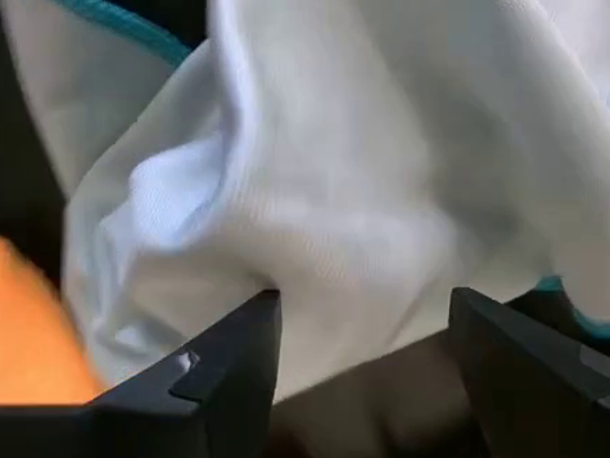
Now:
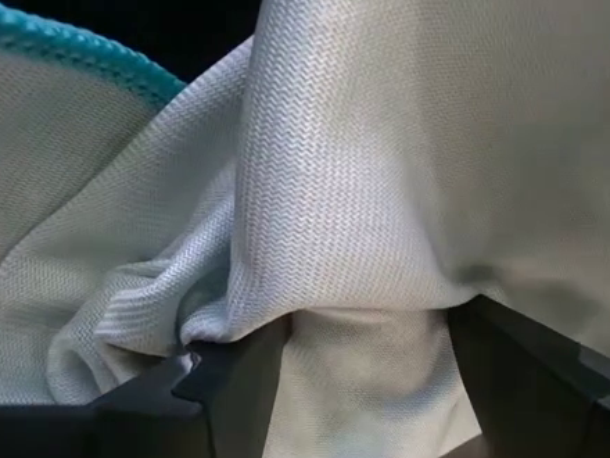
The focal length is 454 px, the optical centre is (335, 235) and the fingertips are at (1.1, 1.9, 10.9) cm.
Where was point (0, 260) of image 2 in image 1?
[82, 176]
